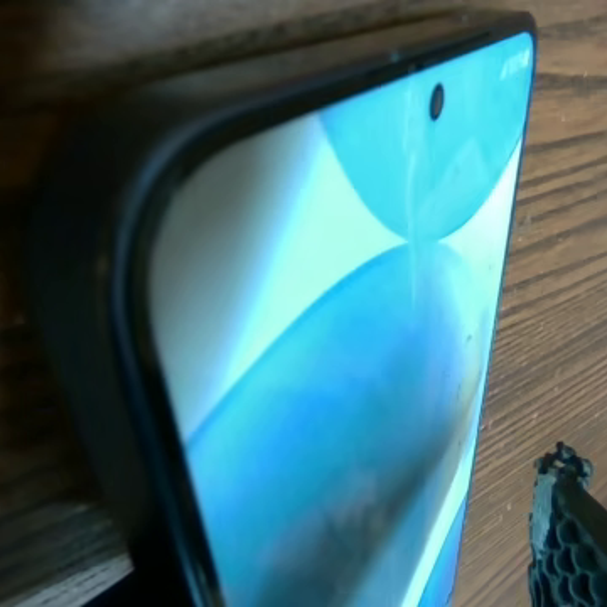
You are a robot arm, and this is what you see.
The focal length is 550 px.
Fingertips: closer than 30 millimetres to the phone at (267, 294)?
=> no
